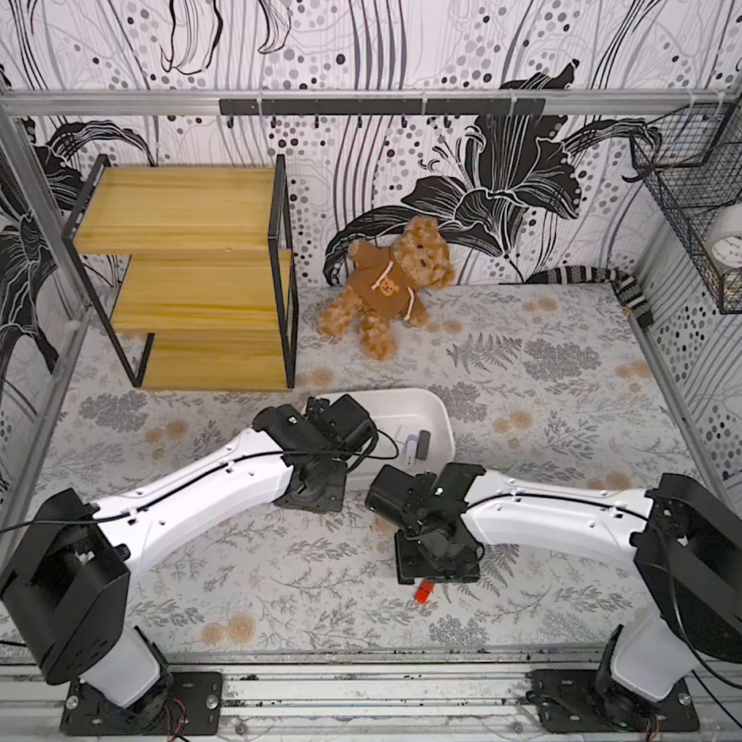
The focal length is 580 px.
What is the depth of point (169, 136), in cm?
100.5
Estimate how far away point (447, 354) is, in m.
1.128
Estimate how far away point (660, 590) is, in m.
0.455
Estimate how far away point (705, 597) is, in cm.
43.9
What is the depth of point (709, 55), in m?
0.906
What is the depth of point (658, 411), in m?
1.044
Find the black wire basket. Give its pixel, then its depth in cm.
(739, 182), 91.7 cm
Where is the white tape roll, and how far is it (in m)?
(735, 236), 0.792 m
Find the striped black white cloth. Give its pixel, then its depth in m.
(627, 287), 1.233 m
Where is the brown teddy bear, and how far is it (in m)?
(388, 283), 1.120 m
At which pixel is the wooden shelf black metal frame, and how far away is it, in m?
(195, 285), 1.015 m
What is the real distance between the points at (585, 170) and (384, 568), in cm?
78.4
